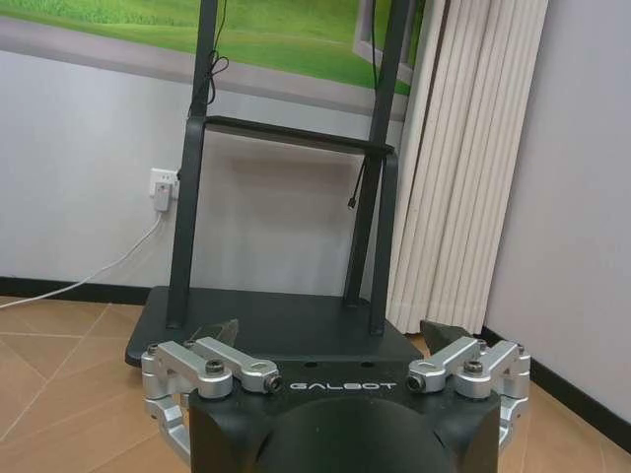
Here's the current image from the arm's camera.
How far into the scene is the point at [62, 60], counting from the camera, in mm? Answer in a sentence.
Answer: From the viewpoint of this photo, the point at [62, 60] is 1052 mm away.
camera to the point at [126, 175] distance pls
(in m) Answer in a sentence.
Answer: The point at [126, 175] has a depth from the camera of 1.147 m.
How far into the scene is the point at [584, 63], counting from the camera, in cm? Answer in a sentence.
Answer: The point at [584, 63] is at a depth of 106.0 cm.
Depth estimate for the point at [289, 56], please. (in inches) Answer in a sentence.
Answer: The point at [289, 56] is at a depth of 46.0 in.
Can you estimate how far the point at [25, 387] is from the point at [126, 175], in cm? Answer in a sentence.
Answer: distance from the point at [126, 175] to the point at [25, 387] is roughly 62.0 cm
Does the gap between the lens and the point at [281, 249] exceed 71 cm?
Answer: yes
